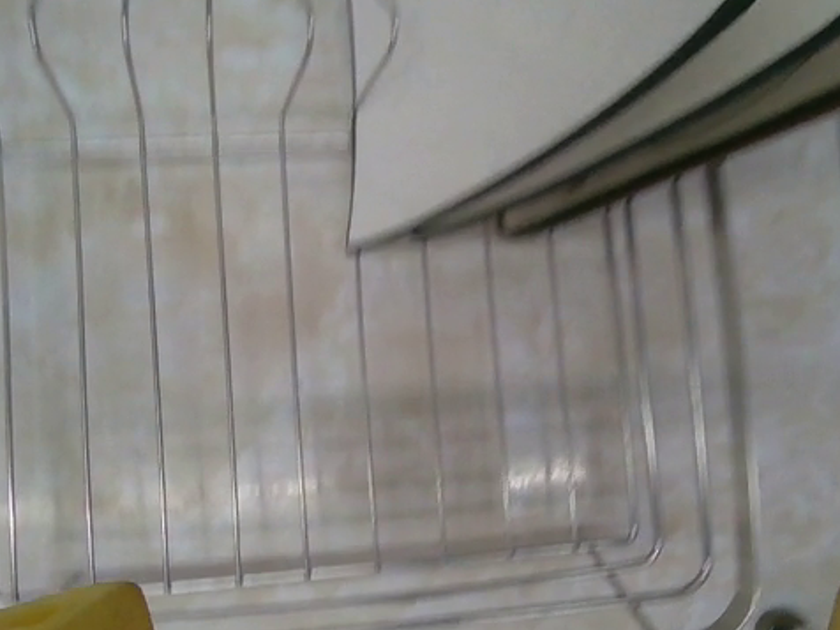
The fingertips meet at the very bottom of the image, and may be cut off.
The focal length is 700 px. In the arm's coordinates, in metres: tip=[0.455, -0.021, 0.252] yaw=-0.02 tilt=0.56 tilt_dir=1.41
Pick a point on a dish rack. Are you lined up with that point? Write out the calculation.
Dish rack: pixel (454, 454)
Spot straight below the gripper: (443, 478)
Error right in the picture ≈ 0.006 m
Error up in the picture ≈ 0.012 m
Picture right, in the arm's axes = (cos(yaw), sin(yaw)) = (cos(-0.02), sin(-0.02)) = (1.000, -0.020)
Picture up, in the arm's axes = (-sin(yaw), cos(yaw)) = (0.020, 1.000)
Move = error right × picture right + error up × picture up = 0.006 × (1.000, -0.020) + 0.012 × (0.020, 1.000) = (0.006, 0.012) m
Target = tip + move = (0.455, -0.021) + (0.006, 0.012) = (0.461, -0.009) m
Length of the move = √(0.006² + 0.012²) = 0.013 m
Lined up (within 0.02 m)? 0.013 < 0.02, so yes
